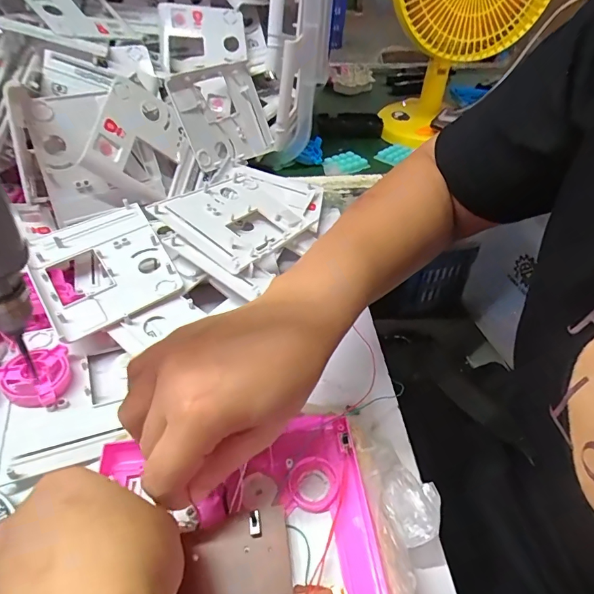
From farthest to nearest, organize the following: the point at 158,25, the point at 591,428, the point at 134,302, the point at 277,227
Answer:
1. the point at 158,25
2. the point at 277,227
3. the point at 134,302
4. the point at 591,428

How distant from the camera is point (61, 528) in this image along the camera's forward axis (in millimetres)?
155

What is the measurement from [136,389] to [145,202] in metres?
0.31

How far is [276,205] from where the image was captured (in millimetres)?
484

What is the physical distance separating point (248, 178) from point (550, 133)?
0.34 meters

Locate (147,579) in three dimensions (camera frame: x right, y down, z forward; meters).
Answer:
(-0.049, 0.092, 0.138)

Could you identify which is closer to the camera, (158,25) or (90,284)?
(90,284)

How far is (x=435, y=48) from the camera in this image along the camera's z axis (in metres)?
0.60

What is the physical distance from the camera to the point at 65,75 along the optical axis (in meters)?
0.47

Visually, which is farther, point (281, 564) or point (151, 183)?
point (151, 183)

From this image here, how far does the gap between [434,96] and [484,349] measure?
60.6 centimetres

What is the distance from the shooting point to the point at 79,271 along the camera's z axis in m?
0.43

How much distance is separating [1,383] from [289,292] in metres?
0.24

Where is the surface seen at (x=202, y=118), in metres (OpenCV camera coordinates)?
(-0.117, -0.220, 0.519)

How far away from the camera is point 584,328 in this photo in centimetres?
21.4

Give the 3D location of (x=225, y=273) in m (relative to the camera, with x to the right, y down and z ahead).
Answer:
(-0.067, -0.022, 0.391)

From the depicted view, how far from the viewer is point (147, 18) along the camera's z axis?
580mm

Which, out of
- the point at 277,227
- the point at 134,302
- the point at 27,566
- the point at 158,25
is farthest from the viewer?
the point at 158,25

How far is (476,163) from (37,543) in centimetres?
33.6

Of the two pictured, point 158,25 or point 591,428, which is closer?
point 591,428

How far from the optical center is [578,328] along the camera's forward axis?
217 millimetres

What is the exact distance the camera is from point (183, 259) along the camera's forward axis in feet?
1.34

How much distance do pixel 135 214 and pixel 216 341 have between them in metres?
0.29
